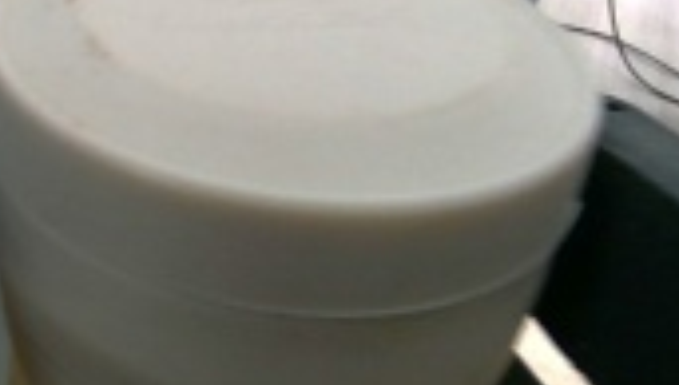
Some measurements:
- how far away is the spot at pixel (661,311) from the camera in this shot
- about 3.3 in
- Which has the larger depth value, the spot at pixel (244,307) or the spot at pixel (657,168)?
- the spot at pixel (657,168)
- is the spot at pixel (677,220) more distant from the lens than the spot at pixel (343,283)
- yes
- Of the spot at pixel (240,307) and the spot at pixel (645,53), which sits deeper in the scene?
- the spot at pixel (645,53)
- Quick check: how far is the spot at pixel (661,311) from the spot at pixel (657,168)?
- about 0.5 in
